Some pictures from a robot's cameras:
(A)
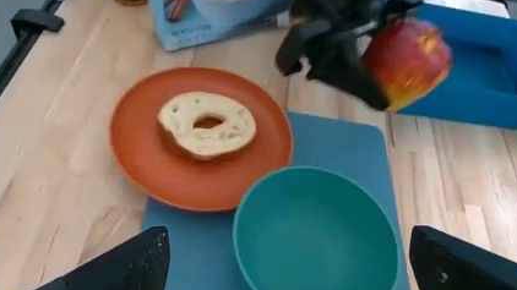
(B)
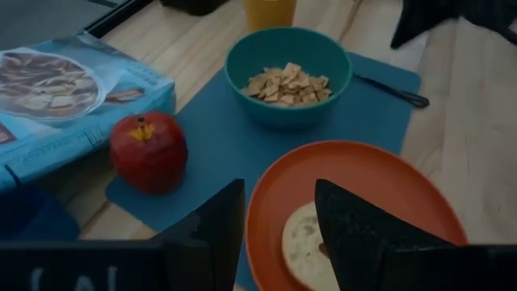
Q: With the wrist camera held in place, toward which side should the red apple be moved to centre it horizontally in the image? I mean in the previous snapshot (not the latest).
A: left
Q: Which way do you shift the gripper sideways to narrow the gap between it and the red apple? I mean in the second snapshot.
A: left
